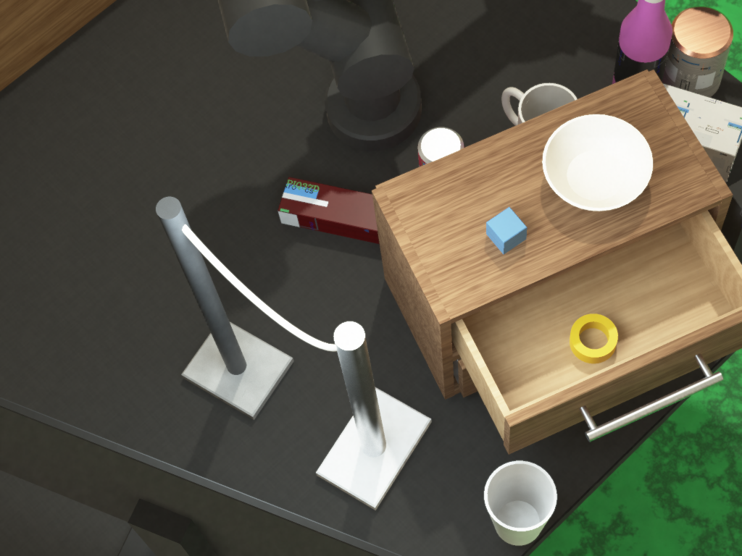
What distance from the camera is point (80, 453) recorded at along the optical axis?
1300 mm

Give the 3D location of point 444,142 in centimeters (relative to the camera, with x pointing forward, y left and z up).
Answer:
(167.6, -8.4, 15.5)

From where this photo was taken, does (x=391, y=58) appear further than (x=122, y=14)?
No

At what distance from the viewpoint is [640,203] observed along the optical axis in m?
1.523

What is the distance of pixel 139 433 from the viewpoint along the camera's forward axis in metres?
1.700

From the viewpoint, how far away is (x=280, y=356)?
1.711 meters

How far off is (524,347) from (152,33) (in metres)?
0.697

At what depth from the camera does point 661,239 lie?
5.312 feet

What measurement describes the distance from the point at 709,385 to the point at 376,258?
45.7 cm

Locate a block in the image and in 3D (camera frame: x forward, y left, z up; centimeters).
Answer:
(506, 230), at (148.7, -13.8, 4.8)

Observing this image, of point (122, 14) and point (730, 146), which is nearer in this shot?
point (730, 146)

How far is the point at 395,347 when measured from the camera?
1.722 m

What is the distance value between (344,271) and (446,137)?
0.699 ft

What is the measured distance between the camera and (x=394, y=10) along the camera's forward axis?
1.709m

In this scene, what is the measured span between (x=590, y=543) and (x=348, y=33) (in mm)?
986

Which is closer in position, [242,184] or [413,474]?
[413,474]

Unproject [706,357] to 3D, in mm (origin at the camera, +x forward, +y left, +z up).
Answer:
(1535, -352, -84)

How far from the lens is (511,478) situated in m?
1.575
